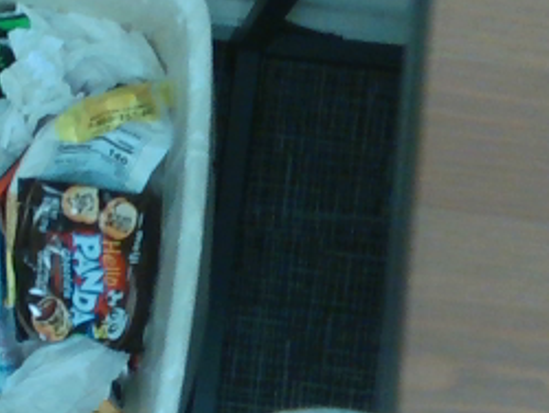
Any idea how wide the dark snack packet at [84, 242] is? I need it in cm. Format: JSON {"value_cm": 8.4}
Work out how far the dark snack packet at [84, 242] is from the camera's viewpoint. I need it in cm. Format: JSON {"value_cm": 78.9}
